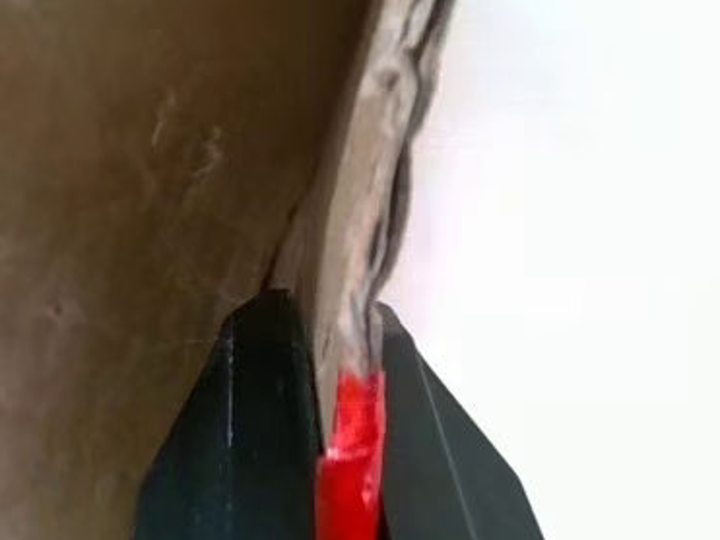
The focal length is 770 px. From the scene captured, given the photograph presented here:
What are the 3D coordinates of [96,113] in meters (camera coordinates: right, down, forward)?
(-0.027, -0.016, 0.076)

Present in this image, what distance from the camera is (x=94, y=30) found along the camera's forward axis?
72 mm

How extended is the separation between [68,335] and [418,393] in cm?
4.0

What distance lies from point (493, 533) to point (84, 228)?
51mm

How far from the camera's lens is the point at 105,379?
8.8cm

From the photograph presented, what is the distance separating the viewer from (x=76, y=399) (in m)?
0.086

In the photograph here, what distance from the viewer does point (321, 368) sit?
0.233 feet

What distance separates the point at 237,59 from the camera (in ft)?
0.277

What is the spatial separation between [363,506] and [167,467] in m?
0.017

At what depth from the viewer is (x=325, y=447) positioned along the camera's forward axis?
0.217ft

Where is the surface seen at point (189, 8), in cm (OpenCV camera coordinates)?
(-1.8, -2.8, 7.8)

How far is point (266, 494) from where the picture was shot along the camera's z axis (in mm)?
61

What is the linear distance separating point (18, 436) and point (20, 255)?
21 millimetres

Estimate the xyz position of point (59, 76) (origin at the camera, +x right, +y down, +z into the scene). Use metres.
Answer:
(-0.030, -0.019, 0.072)

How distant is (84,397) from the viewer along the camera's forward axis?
86 mm

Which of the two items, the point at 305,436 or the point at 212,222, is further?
the point at 212,222

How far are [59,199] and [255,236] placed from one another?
1.01 inches

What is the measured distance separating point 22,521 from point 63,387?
17 millimetres

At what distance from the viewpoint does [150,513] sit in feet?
0.201
